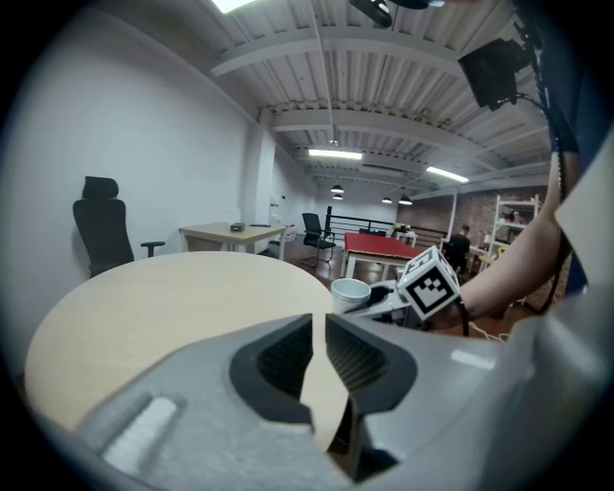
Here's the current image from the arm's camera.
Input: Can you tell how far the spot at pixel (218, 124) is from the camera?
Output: Around 1.33 meters
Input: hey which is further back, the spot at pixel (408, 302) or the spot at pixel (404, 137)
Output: The spot at pixel (404, 137)
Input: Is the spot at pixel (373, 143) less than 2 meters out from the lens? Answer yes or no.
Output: No
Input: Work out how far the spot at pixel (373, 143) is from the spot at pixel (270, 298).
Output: Around 3.72 meters
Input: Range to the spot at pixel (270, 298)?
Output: Around 0.40 meters
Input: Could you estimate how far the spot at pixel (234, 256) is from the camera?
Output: Around 0.70 meters
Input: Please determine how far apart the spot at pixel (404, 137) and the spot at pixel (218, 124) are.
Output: Around 2.73 meters
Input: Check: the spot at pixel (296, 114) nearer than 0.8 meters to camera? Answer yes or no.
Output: No
